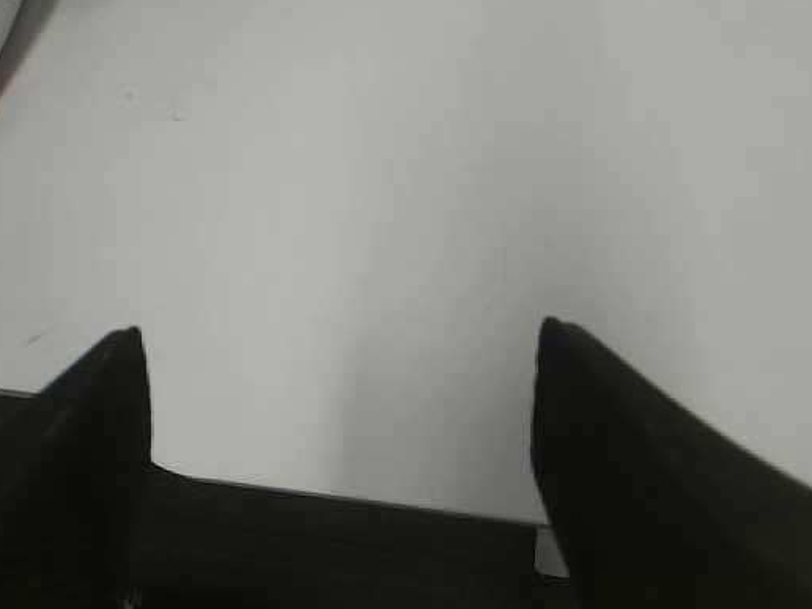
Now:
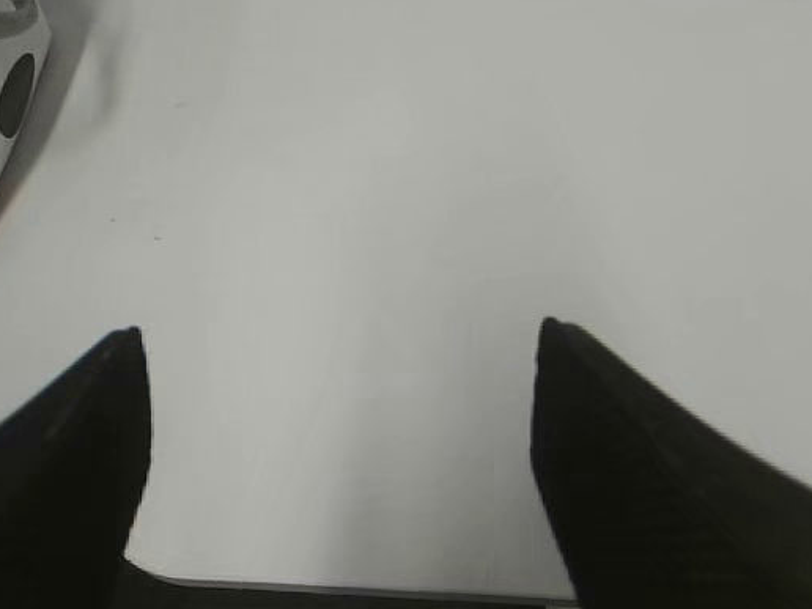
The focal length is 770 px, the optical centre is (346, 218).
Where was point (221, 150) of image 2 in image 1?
[247, 23]
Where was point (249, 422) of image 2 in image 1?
[267, 325]
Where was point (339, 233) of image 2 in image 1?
[371, 128]
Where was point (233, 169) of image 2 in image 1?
[260, 46]
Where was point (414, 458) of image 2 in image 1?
[436, 376]
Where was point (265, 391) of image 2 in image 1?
[284, 293]
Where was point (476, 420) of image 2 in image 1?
[503, 342]
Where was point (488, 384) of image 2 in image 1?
[519, 305]
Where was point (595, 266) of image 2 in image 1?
[648, 185]
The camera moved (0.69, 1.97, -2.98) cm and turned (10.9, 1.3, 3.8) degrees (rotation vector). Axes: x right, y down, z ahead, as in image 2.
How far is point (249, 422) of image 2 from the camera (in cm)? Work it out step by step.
In image 1: (267, 325)
Lens distortion: small
Corrected for the turn = (267, 325) rotated by (-10.9, -1.3, -3.8) degrees = (258, 487)
Parallax in y = 487 - 422 = 65 px
Pixels from centre = 487 - 218 = 269 px
Depth = (focal length * move down - pixels from centre * move ahead) / parallax = (770 * 1.97 - 269 * (-2.98)) / 65 = (1516.9 - (-801.62)) / 65 = 2318.52 / 65 = 35.7 cm
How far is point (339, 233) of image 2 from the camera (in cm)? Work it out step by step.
In image 1: (371, 128)
Lens distortion: small
Corrected for the turn = (371, 128) rotated by (-10.9, -1.3, -3.8) degrees = (352, 274)
Parallax in y = 274 - 233 = 41 px
Pixels from centre = 274 - 218 = 56 px
Depth = (focal length * move down - pixels from centre * move ahead) / parallax = (770 * 1.97 - 56 * (-2.98)) / 41 = (1516.9 - (-166.88)) / 41 = 1683.78 / 41 = 41.1 cm
